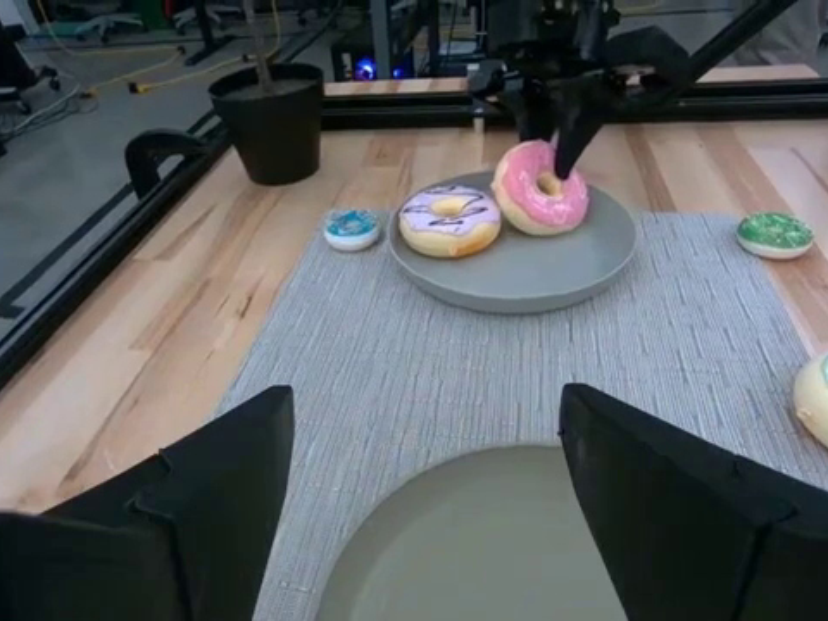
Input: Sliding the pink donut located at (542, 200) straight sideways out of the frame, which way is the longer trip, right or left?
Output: left
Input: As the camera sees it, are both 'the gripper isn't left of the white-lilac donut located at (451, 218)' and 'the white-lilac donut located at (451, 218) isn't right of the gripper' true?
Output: no
